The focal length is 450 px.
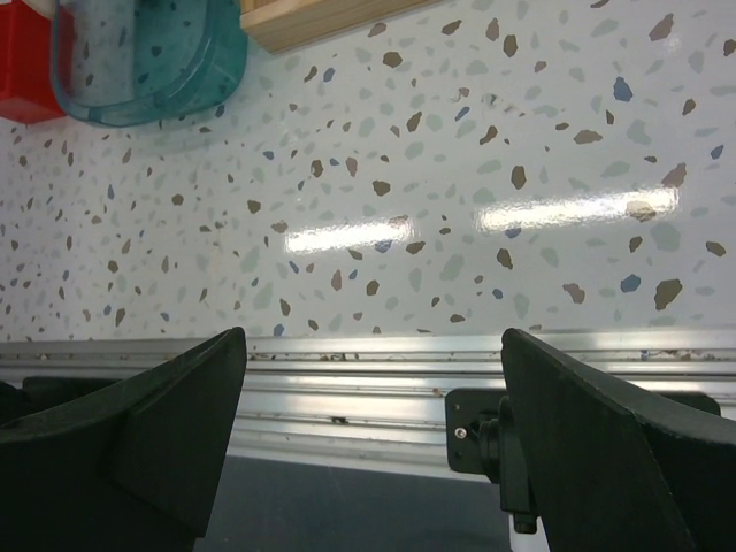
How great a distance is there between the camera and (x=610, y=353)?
35.6cm

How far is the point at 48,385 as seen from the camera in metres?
0.563

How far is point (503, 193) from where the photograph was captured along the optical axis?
395 millimetres

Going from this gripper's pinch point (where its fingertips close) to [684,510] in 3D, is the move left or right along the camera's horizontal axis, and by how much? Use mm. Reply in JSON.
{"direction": "right", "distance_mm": 44}

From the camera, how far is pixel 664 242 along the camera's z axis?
345mm

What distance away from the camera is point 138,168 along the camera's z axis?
1.893 ft

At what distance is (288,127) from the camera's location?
19.22 inches

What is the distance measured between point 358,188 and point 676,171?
27.1cm

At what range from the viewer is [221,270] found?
1.688 feet

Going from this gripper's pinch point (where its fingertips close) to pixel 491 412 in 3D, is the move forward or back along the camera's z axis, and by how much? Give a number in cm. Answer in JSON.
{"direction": "forward", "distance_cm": 11.2}

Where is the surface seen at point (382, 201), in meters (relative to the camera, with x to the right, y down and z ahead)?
(0.005, -0.079, 0.440)

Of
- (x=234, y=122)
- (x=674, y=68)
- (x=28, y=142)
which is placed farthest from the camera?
(x=28, y=142)

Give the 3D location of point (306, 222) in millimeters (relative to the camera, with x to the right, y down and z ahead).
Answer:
(-74, -63, 473)

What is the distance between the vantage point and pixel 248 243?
0.501 metres

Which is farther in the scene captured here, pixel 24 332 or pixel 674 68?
pixel 24 332

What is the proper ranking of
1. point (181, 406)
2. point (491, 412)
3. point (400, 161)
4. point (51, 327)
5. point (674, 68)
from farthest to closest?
point (51, 327) > point (400, 161) > point (674, 68) > point (491, 412) > point (181, 406)

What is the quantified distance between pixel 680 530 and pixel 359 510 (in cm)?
41.0

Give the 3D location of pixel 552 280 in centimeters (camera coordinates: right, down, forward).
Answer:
(14.6, -0.2, 37.6)

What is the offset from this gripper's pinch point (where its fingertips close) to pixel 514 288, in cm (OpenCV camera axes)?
(11.9, -1.3, 23.8)

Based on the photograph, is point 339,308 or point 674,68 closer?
point 674,68

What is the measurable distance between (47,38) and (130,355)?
17.58 inches

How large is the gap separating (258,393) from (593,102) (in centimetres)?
42.1

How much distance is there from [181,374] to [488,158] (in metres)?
0.358

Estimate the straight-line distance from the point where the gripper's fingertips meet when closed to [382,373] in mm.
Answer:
289

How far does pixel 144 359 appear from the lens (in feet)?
1.825

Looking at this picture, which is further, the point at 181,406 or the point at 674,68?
the point at 674,68

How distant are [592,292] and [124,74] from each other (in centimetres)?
63.1
